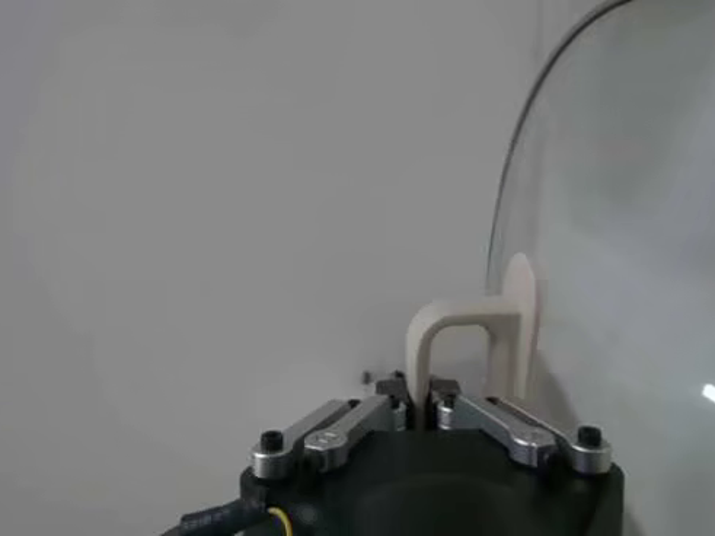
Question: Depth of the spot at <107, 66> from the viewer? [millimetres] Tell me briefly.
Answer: In camera coordinates, the spot at <107, 66> has a depth of 592 mm.

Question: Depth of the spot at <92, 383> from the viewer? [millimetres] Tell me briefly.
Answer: In camera coordinates, the spot at <92, 383> has a depth of 739 mm.

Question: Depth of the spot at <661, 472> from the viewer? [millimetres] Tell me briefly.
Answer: In camera coordinates, the spot at <661, 472> has a depth of 294 mm.

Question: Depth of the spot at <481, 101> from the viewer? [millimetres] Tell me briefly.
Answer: In camera coordinates, the spot at <481, 101> has a depth of 562 mm.

